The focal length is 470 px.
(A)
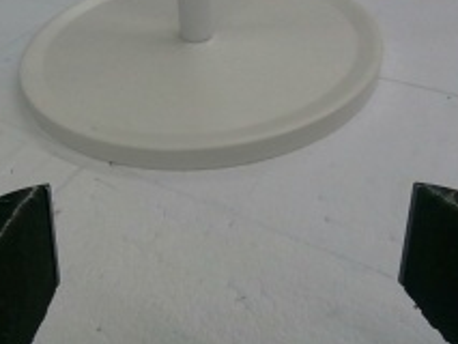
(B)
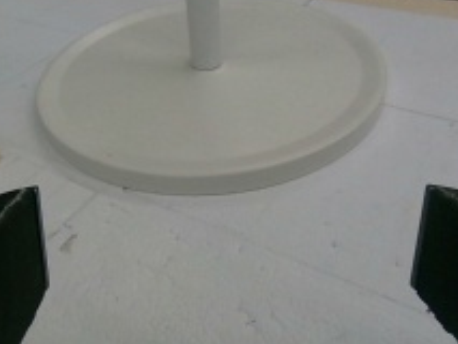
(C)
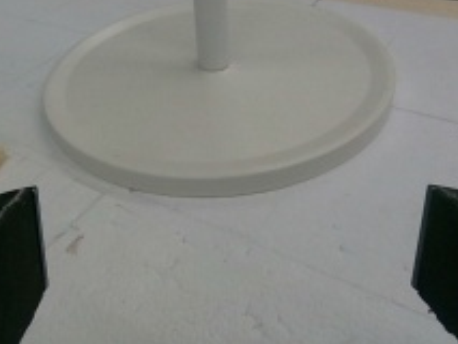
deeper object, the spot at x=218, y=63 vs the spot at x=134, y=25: the spot at x=134, y=25
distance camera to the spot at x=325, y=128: 9.1in
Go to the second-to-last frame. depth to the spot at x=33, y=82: 12.0in
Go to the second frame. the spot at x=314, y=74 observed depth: 10.6in
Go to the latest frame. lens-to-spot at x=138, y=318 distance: 6.5in
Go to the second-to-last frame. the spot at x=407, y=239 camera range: 7.6in
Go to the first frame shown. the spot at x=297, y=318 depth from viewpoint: 6.0in
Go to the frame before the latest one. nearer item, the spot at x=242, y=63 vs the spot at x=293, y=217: the spot at x=293, y=217
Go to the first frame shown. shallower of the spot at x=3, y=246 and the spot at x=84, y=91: the spot at x=3, y=246
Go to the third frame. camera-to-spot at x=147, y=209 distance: 8.2in
